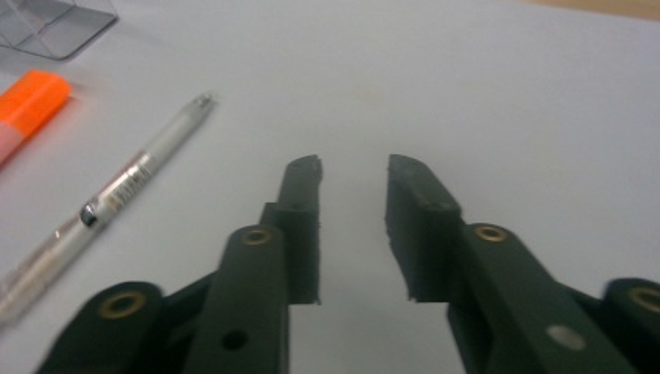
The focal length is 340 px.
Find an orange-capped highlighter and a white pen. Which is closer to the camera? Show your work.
Orange-capped highlighter: at (33, 98), depth ~ 18.4 cm
White pen: at (25, 282), depth ~ 14.1 cm
Depths: 14.1 < 18.4
Closer: white pen
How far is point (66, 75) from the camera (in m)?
0.216
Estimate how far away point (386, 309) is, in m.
0.134
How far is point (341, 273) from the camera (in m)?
0.143
